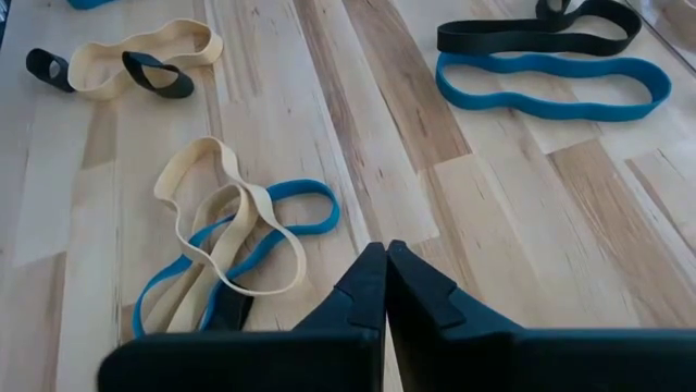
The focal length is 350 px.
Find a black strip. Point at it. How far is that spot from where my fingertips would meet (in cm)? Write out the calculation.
Where the fingertips would meet: pixel (388, 255), depth ≈ 10.9 cm
Black strip: pixel (470, 37), depth ≈ 26.2 cm
Ahead = object depth - fingertip depth = 26.2 - 10.9 = 15.3 cm
Right of the fingertips ≈ 7.6 cm
Down from the fingertips ≈ -13.6 cm
Total distance = sqrt(ahead^2 + right^2 + down^2) = sqrt(15.3^2 + 7.6^2 + (-13.6)^2) = 21.8 cm
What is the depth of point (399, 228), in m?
0.23
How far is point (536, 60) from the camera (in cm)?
26.3
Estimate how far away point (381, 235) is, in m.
0.23
